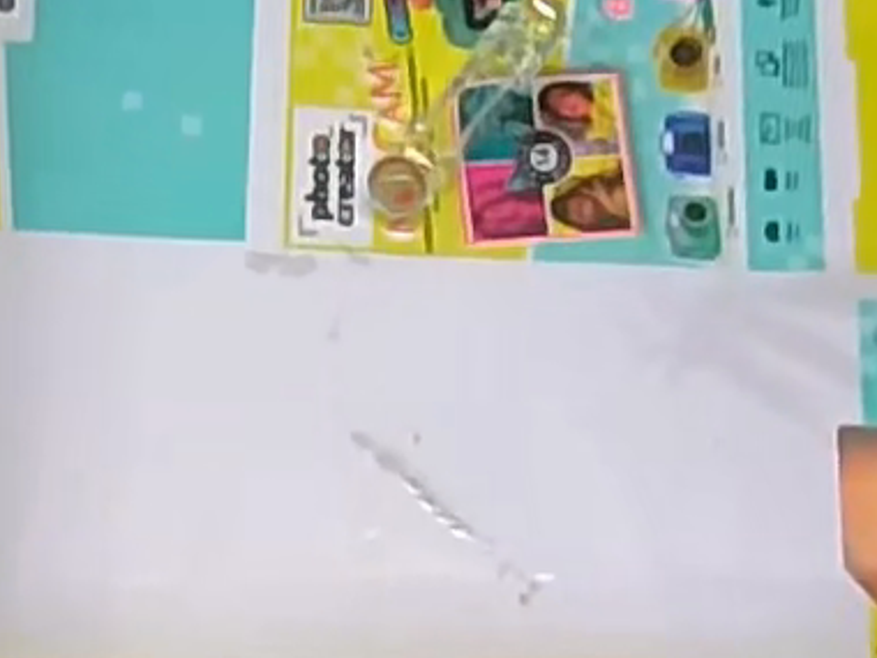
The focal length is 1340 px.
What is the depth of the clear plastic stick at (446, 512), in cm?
44.1
